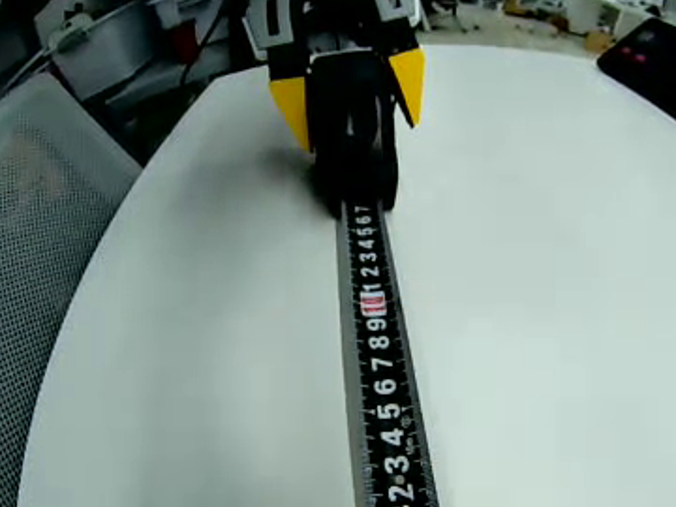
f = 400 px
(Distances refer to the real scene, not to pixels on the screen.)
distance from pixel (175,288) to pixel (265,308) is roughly 63 mm
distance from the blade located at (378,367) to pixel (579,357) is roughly 84 mm
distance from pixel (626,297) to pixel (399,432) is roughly 128 mm
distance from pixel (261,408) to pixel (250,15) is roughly 217 mm
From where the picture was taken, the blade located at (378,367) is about 146 mm away.
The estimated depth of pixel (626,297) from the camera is 153 mm.
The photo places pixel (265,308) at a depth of 189 mm.
